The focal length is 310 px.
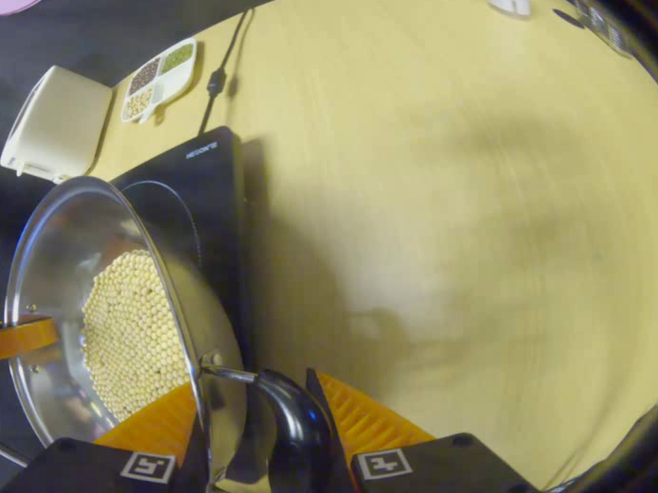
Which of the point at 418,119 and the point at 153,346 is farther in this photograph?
the point at 418,119

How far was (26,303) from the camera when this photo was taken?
183 millimetres

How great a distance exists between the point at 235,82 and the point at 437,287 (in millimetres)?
342

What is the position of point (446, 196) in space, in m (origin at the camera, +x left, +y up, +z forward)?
(-0.094, 0.044, 0.224)

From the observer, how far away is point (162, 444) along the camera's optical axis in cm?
6.8

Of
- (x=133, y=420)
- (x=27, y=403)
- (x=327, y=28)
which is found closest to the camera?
(x=133, y=420)

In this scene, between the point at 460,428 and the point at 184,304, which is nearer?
the point at 184,304

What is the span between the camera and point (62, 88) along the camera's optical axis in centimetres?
30.2

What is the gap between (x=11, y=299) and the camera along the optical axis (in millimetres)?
173

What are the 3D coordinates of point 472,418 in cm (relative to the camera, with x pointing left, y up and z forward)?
(-12.6, -15.1, 18.7)

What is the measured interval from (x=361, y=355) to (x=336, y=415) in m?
0.130

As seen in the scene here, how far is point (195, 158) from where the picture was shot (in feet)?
0.810

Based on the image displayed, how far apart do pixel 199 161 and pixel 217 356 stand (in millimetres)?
205

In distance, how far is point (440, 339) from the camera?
0.688ft

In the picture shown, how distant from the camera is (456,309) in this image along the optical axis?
0.210m

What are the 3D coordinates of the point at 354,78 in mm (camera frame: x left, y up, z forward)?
(-36, 192, 265)

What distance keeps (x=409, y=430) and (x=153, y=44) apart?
0.652 metres

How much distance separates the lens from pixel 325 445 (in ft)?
0.278

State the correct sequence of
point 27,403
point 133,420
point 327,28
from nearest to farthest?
point 133,420 < point 27,403 < point 327,28

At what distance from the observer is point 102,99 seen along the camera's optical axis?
39.2 cm

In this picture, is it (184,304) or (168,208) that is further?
(168,208)

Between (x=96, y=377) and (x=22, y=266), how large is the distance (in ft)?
0.487

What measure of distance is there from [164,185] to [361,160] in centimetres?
18.6
